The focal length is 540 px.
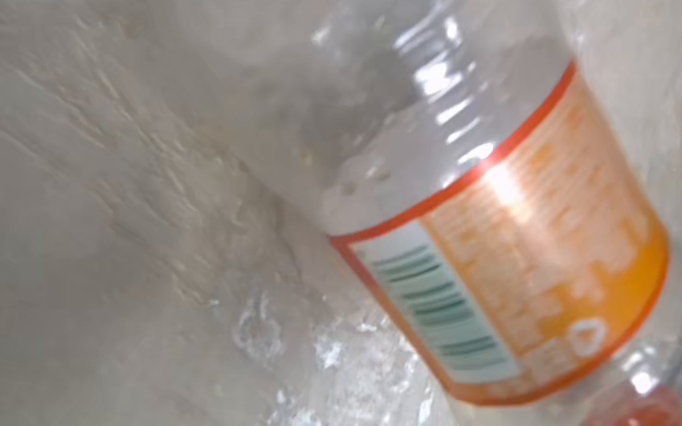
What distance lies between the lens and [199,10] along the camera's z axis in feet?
0.405

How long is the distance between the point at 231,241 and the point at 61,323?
3.9 cm

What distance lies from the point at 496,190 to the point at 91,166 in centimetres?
8.7

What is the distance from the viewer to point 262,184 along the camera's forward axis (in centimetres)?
13.3

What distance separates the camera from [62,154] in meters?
0.128

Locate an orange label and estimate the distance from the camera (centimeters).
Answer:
(511, 235), 9.6 centimeters

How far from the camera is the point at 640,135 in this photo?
14.1 cm

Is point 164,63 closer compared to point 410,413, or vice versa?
point 164,63

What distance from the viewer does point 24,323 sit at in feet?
0.445

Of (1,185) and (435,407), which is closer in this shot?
(1,185)

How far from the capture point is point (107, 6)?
0.400ft

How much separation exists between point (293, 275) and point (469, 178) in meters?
0.059

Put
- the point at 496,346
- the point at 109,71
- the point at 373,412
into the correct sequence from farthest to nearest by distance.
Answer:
the point at 373,412 → the point at 109,71 → the point at 496,346

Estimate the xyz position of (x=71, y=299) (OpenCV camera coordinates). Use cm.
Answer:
(-5.7, 1.7, 13.5)

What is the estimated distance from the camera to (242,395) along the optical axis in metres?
0.145

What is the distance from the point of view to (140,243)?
0.134m

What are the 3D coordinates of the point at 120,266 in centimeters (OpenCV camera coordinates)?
(-4.7, 1.1, 13.5)

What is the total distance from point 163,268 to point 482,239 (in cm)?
7.6
